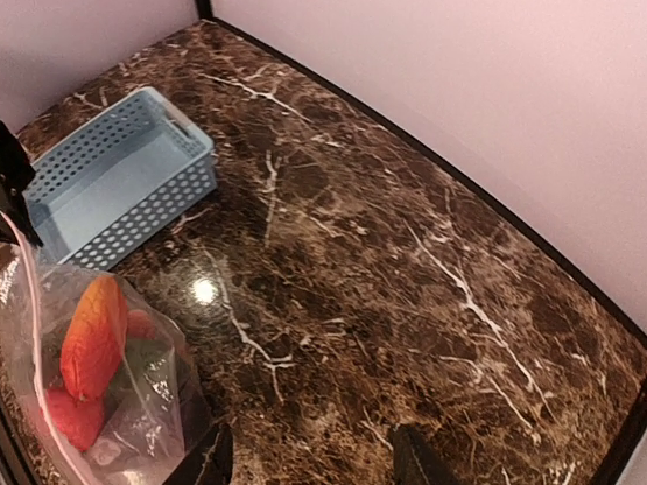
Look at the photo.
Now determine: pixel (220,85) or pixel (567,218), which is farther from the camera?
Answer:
Pixel (220,85)
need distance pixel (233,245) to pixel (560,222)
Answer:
0.451m
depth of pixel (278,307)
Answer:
0.469m
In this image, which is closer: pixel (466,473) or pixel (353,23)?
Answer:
Pixel (466,473)
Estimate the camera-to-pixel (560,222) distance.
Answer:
0.495m
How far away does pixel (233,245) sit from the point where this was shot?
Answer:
0.510m
